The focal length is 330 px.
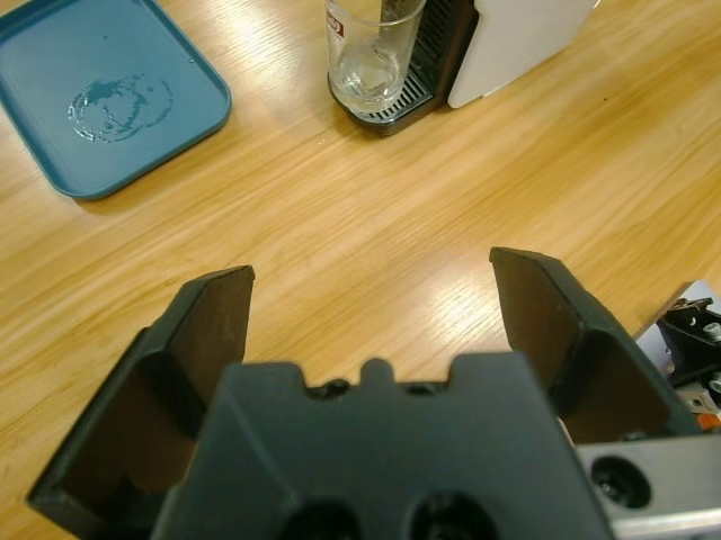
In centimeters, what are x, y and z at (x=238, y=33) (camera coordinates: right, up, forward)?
(-13.0, 25.9, 33.1)

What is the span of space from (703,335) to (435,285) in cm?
22.5

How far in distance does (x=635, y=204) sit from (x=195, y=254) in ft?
1.379

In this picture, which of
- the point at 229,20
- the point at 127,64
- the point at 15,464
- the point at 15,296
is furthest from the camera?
the point at 229,20

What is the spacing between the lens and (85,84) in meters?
0.301

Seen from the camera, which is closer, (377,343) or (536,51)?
(377,343)

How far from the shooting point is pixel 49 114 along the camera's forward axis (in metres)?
0.291

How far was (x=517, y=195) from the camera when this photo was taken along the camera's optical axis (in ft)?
1.056

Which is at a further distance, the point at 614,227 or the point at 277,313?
the point at 614,227

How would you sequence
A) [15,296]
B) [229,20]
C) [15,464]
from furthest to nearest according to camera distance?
[229,20] > [15,296] > [15,464]

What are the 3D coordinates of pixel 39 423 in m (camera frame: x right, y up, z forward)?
(-0.243, -0.098, 0.241)

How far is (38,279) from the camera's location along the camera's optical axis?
0.263 meters

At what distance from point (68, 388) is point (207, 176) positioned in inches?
7.89

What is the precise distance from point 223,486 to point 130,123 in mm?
365

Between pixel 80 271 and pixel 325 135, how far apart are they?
0.237 m

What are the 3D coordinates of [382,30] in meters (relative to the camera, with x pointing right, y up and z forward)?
(0.010, 0.178, 0.227)

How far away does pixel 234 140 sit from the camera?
30.6 cm

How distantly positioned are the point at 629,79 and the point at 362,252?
1.219 feet

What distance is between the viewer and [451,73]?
0.946 feet

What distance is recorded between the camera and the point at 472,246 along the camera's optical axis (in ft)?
1.003

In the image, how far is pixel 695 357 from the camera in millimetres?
272

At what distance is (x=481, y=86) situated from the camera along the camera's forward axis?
12.60 inches

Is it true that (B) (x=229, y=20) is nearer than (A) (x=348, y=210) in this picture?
No
